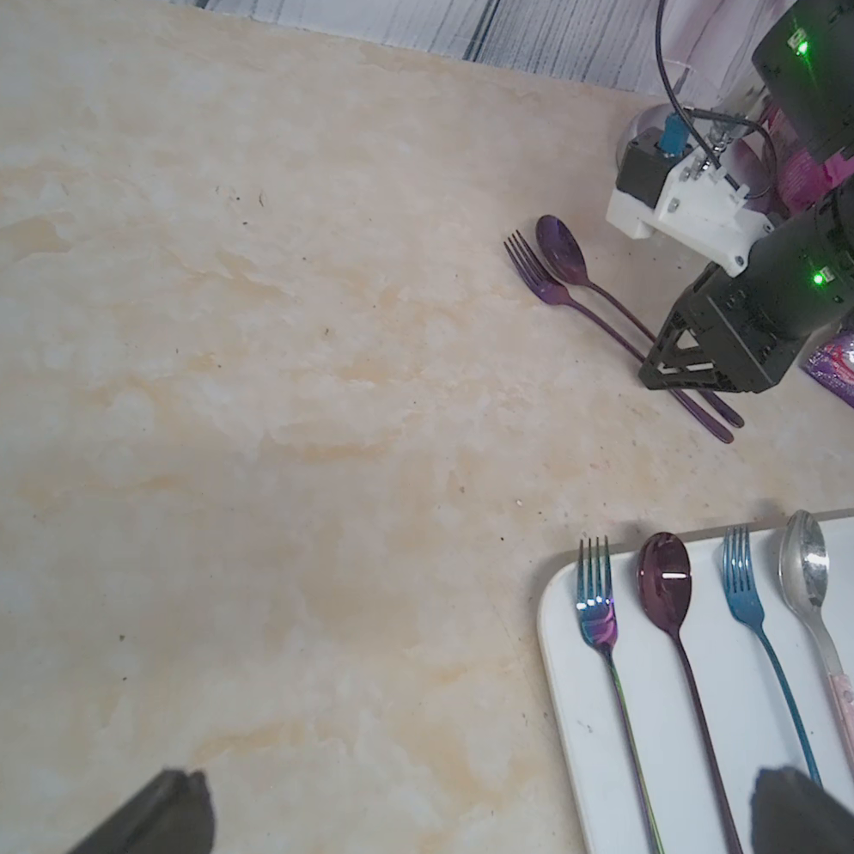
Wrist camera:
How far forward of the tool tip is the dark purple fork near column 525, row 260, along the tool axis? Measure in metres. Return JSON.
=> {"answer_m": 0.363}
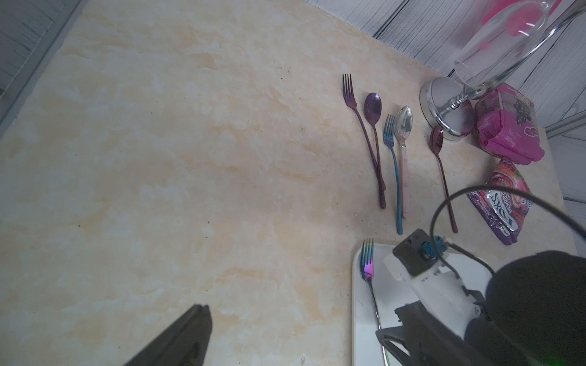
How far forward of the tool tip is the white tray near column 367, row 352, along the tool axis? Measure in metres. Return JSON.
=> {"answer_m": 0.087}
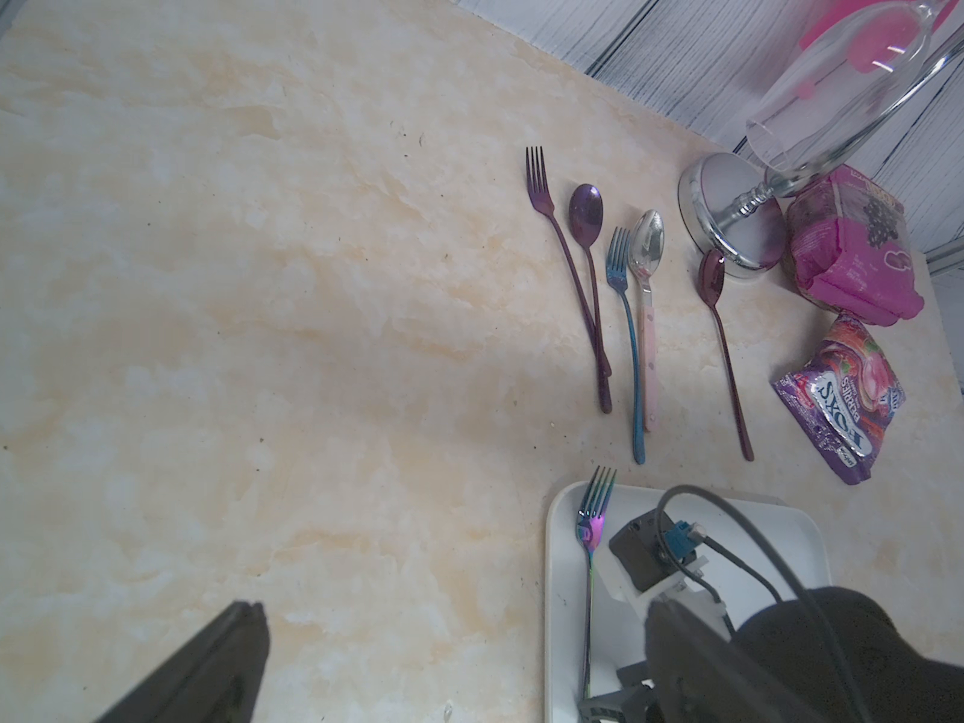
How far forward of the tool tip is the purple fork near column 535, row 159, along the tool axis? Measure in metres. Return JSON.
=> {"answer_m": 0.361}
